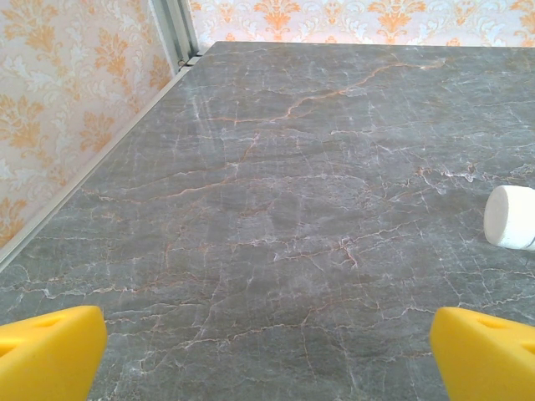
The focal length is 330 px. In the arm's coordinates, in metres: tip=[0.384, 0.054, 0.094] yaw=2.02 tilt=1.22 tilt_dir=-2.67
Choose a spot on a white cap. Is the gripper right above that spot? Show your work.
White cap: at (510, 209)
Where the gripper would land: (283, 398)
Error right in the picture ≈ 0.118 m
Error up in the picture ≈ 0.070 m
Picture right, in the arm's axes = (cos(yaw), sin(yaw)) = (cos(2.02), sin(2.02)) = (-0.434, 0.901)
Picture up, in the arm's axes = (-sin(yaw), cos(yaw)) = (-0.901, -0.434)
Move = error right × picture right + error up × picture up = 0.118 × (-0.434, 0.901) + 0.070 × (-0.901, -0.434) = (-0.114, 0.076) m
Goal = tip + move = (0.384, 0.054) + (-0.114, 0.076) = (0.270, 0.130) m
Distance to move = √((-0.114)² + 0.076²) = 0.137 m
Lined up (within 0.02 m)? 0.137 ≥ 0.02, so no
